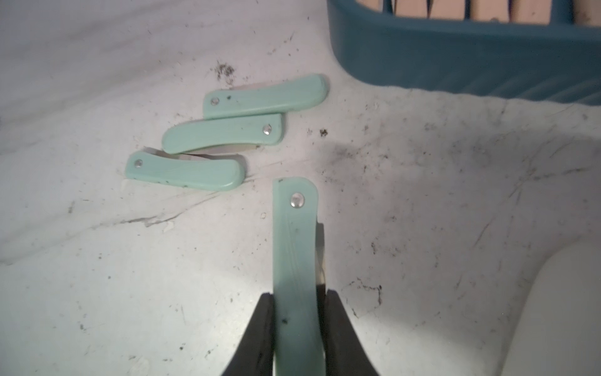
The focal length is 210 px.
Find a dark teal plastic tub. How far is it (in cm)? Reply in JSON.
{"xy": [505, 60], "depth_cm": 10.8}
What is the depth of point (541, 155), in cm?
13.5
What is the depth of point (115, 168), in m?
0.179
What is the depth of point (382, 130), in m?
0.151
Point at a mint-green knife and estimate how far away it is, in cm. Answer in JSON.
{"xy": [297, 94], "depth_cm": 15.8}
